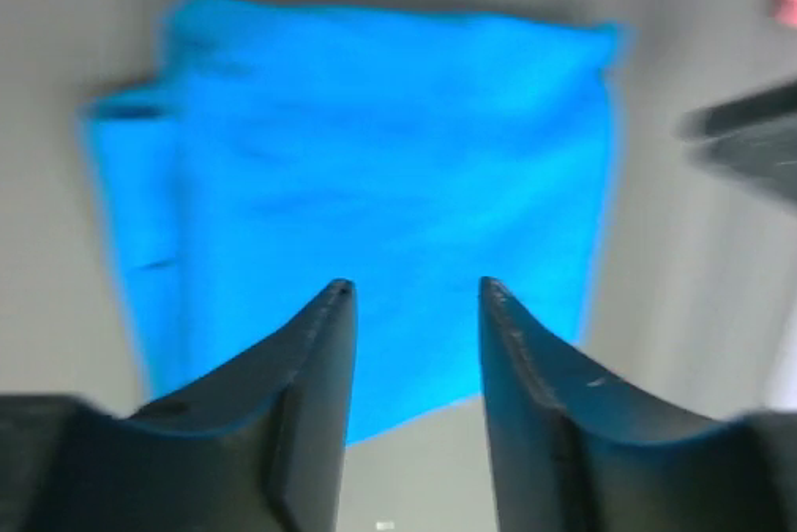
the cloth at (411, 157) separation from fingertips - 12 cm
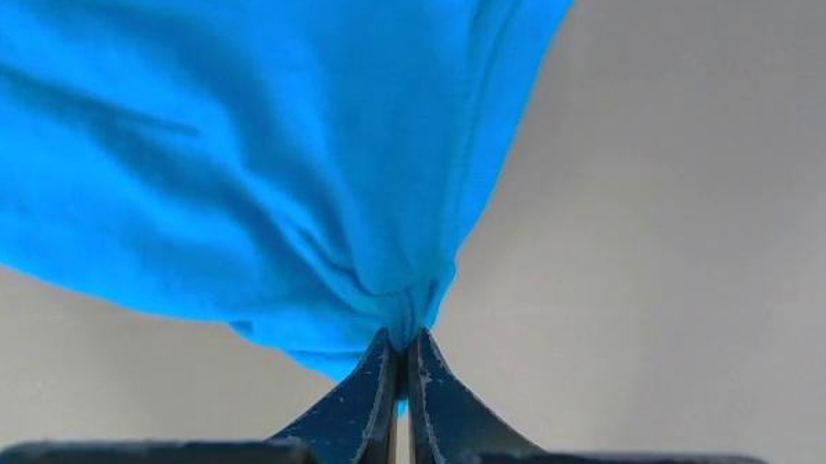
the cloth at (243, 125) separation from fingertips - 7 cm
